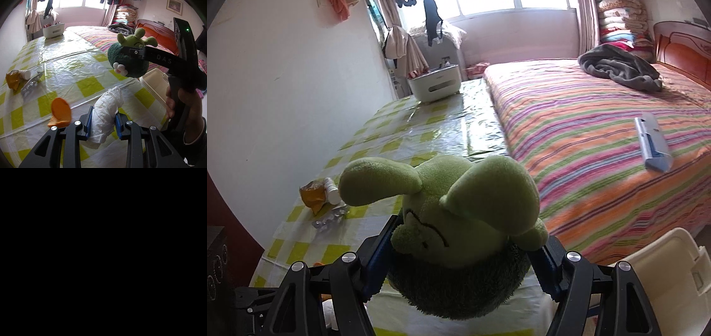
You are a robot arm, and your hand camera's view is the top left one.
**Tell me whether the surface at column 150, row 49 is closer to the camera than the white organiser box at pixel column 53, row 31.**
yes

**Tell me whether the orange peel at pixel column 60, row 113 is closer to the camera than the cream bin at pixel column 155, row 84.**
yes

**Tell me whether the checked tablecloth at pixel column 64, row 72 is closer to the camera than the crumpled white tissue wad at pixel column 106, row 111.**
no

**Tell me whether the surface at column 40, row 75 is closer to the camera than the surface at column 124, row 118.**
no

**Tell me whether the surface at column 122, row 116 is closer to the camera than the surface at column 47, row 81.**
yes

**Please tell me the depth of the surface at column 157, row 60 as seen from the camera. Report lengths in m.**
0.079 metres

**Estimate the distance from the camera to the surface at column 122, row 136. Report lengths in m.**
0.061 metres

